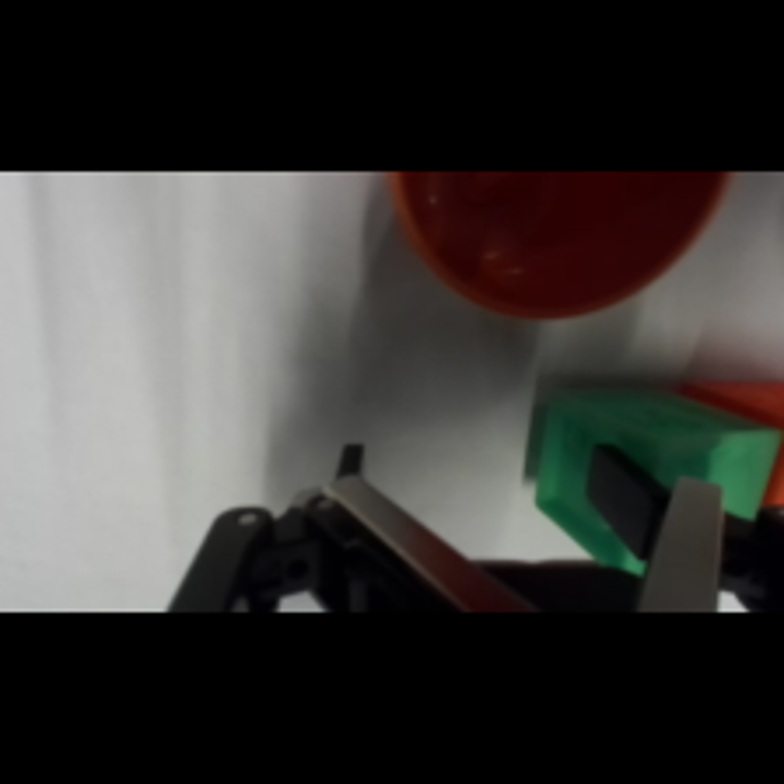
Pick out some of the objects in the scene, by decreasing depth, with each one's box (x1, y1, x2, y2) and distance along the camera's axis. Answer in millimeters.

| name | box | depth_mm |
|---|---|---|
| red bowl | [388, 172, 732, 318] | 169 |
| orange block | [679, 382, 784, 508] | 160 |
| green block | [536, 392, 780, 574] | 130 |

